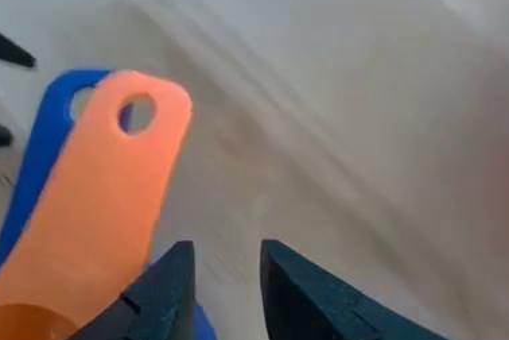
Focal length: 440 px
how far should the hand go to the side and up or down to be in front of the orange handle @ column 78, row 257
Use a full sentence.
To aim the arm at the orange handle @ column 78, row 257, jog it 3.7 centimeters left and 0.2 centimeters up.
